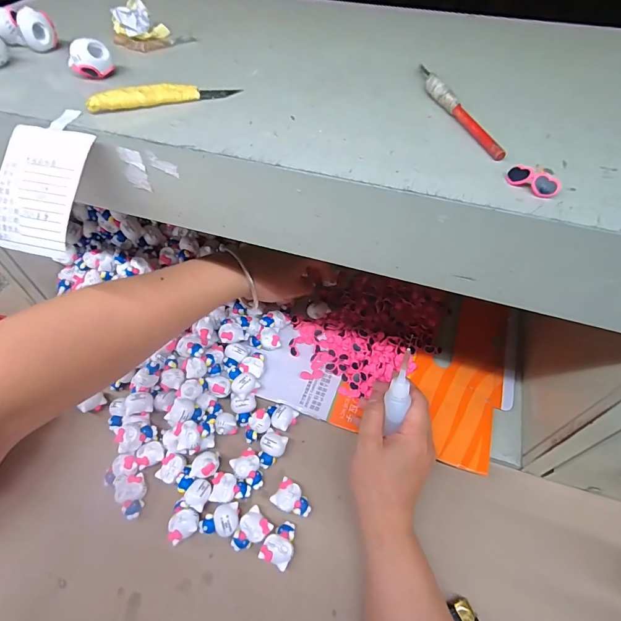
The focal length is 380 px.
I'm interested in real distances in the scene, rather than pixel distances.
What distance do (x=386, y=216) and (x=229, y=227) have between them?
0.335 ft

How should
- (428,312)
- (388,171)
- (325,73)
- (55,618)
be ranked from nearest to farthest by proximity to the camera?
(388,171)
(325,73)
(55,618)
(428,312)

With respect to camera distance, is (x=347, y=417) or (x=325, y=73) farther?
(x=347, y=417)

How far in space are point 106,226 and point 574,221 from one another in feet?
1.478

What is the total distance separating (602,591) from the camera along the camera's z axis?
1.041 feet

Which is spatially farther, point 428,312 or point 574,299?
point 428,312

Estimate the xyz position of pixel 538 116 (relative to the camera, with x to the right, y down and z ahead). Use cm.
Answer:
(13.5, -11.5, 22.5)

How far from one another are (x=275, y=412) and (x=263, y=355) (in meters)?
0.070

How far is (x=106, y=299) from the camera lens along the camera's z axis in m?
0.268

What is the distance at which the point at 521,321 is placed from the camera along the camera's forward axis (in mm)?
457

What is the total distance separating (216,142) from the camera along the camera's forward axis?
209 mm

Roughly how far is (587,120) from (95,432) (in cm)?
48.0

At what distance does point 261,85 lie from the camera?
0.258 metres

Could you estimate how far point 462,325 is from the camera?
453 millimetres

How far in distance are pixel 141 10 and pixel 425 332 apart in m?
0.401

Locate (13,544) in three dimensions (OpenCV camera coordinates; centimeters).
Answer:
(-25.7, 20.3, 32.9)

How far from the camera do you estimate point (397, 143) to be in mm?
208

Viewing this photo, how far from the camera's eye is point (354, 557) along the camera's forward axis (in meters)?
0.327

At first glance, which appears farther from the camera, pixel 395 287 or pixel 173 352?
pixel 395 287

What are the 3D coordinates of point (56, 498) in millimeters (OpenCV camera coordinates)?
(-235, 175, 352)

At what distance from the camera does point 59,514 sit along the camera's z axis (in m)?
0.344

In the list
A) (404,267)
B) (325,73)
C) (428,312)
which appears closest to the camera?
(404,267)

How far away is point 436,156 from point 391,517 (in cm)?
25.9
